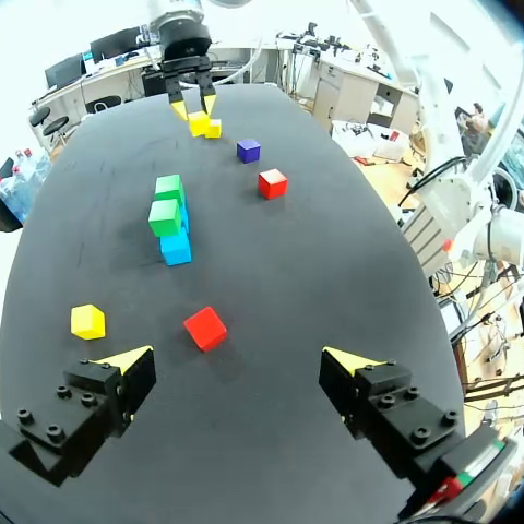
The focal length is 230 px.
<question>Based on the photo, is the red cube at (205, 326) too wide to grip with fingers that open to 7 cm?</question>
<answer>no</answer>
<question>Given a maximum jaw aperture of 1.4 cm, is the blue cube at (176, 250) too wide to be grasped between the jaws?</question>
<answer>yes</answer>
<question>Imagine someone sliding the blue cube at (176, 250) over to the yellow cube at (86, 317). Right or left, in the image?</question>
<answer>left</answer>
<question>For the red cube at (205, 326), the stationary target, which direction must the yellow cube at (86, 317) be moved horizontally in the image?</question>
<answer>right</answer>
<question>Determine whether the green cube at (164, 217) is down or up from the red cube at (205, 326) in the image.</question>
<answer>up</answer>
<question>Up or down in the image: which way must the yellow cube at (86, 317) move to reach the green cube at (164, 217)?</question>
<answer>up</answer>
